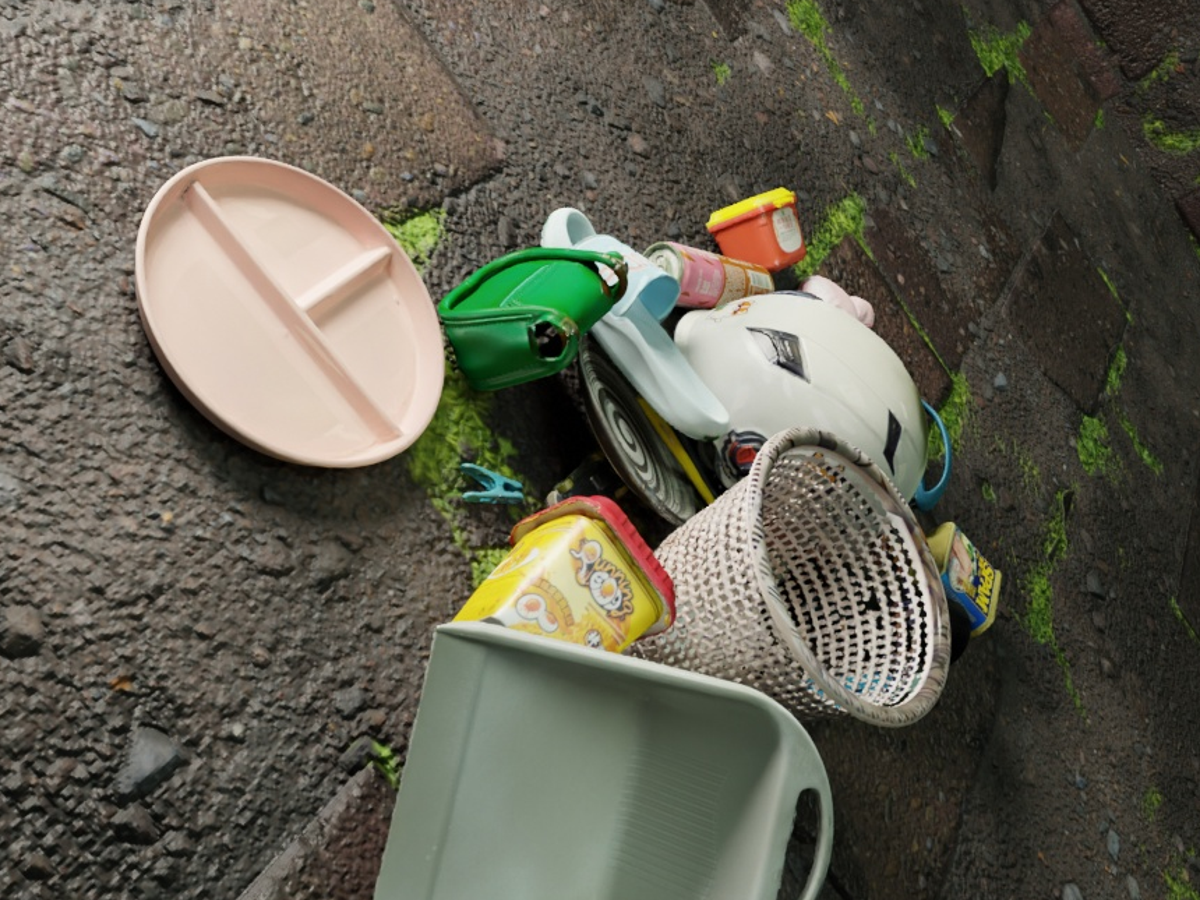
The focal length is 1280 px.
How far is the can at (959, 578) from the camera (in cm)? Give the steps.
Edge pixels: (936, 528), (993, 624)
True size across the view ~ 11.8 cm
Size in pixels = sqrt((993 - 936)**2 + (624 - 528)**2) = 112 px
Depth = focal length * true size / size in pixels = 1280 * 11.8 / 112 = 134.9 cm
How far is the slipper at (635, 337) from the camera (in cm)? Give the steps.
Edge pixels: (576, 209), (701, 439)
True size across the view ~ 21.9 cm
Size in pixels = sqrt((701 - 576)**2 + (439 - 209)**2) = 262 px
Depth = focal length * true size / size in pixels = 1280 * 21.9 / 262 = 107.0 cm
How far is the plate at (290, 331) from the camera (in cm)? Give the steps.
Edge pixels: (292, 165), (292, 463)
True size across the view ~ 20.0 cm
Size in pixels = 463 - 165 = 298 px
Depth = focal length * true size / size in pixels = 1280 * 20.0 / 298 = 85.9 cm
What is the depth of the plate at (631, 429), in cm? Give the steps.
Edge pixels: (579, 348), (687, 520)
True size across the view ~ 16.6 cm
Size in pixels = sqrt((687 - 579)**2 + (520 - 348)**2) = 203 px
Depth = focal length * true size / size in pixels = 1280 * 16.6 / 203 = 104.7 cm
